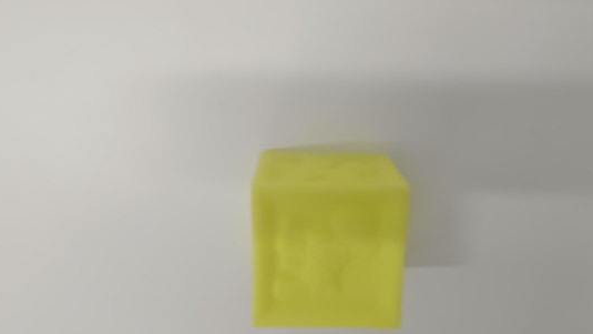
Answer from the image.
Query: How far should the jaws open to grab the yellow cube, in inches? Reply in plain English.
Result: The yellow cube measures 2.1 inches across.
